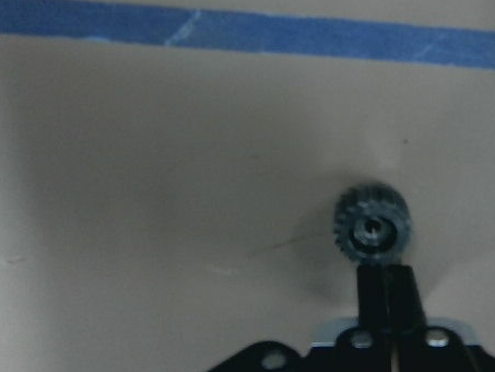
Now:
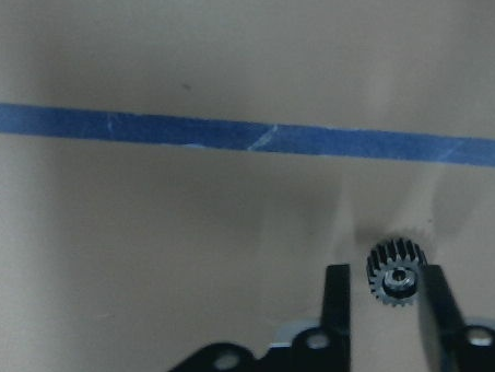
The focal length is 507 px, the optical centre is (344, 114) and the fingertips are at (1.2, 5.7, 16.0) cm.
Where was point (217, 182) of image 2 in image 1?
[131, 89]
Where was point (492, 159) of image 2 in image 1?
[484, 58]
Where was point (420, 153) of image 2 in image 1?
[389, 50]
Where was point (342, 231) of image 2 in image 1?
[294, 157]
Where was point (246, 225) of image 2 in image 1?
[172, 148]
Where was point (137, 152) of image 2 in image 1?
[26, 49]
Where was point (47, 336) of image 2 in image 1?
out of view
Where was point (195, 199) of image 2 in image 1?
[105, 112]
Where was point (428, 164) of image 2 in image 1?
[401, 65]
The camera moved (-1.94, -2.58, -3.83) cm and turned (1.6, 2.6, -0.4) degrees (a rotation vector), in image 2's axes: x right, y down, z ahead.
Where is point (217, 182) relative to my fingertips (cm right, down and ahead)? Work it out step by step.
In image 1: (131, 89)
Lens distortion: small
With the camera's turn undone = (131, 89) rotated by (-1.6, -2.6, 0.4) degrees = (104, 101)
Shift in x = 104 - 217 = -113 px
Pixels from centre = 104 - 344 = -240 px
Depth = (focal length × move right - pixels from centre × move ahead) / shift = (507 × (-1.94) - (-240) × (-3.83)) / (-113) = (-983.58 - 919.2) / (-113) = -1902.78 / (-113) = 16.8 cm
Right of the camera = (x - centre x) × depth / focal length = (217 - 344) × 16.8 / 507 = -4.2 cm
Down from the camera = (y - centre y) × depth / focal length = (182 - 114) × 16.8 / 507 = 2.3 cm
Offset = (right, down, depth) - fingertips = (-4.2, 2.3, 16.8) - (1.2, 5.7, 16.0) = (-5.4, -3.4, 0.8) cm
Would closing now pinch that exact spot? no
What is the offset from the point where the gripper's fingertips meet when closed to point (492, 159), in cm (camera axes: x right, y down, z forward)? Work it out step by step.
In image 1: (484, 58)
Lens distortion: small
With the camera's turn undone = (484, 58) rotated by (-1.6, -2.6, 0.4) degrees = (460, 74)
Shift in y = 74 - 159 = -85 px
Pixels from centre = 74 - 114 = -40 px
Depth = (focal length × move down - pixels from centre × move ahead) / shift = (507 × (-2.58) - (-40) × (-3.83)) / (-85) = (-1308.06 - 153.2) / (-85) = -1461.26 / (-85) = 17.2 cm
Right of the camera = (x - centre x) × depth / focal length = (492 - 344) × 17.2 / 507 = 5.0 cm
Down from the camera = (y - centre y) × depth / focal length = (159 - 114) × 17.2 / 507 = 1.5 cm
Offset = (right, down, depth) - fingertips = (5.0, 1.5, 17.2) - (1.2, 5.7, 16.0) = (3.8, -4.2, 1.2) cm
Would closing now pinch that exact spot? no
